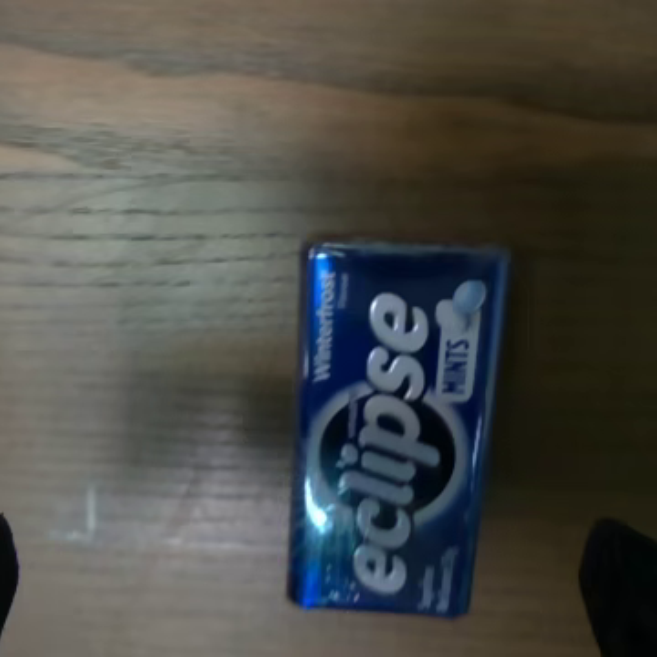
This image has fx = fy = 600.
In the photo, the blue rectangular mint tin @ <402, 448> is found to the right of the gripper.
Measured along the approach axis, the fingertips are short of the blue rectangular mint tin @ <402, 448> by 0.8 inches.
